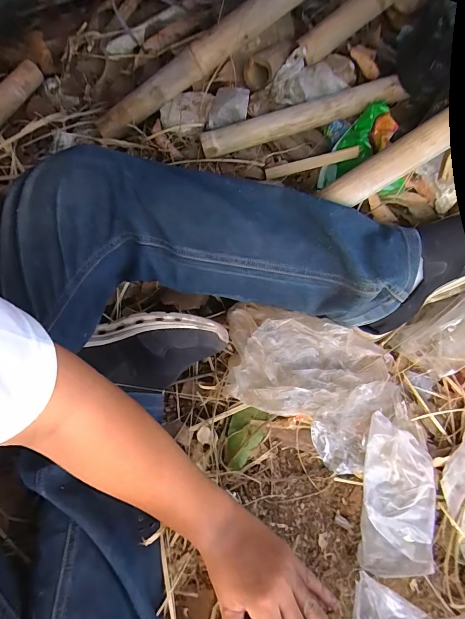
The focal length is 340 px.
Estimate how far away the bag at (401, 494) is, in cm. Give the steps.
Edges: (385, 416), (382, 578)
Real size ≈ 18.9 cm
Size in pixels = √((385 − 382)² + (578 − 416)²) = 162 px
Depth = focal length × real size / size in pixels = 340 × 18.9 / 162 = 39.7 cm
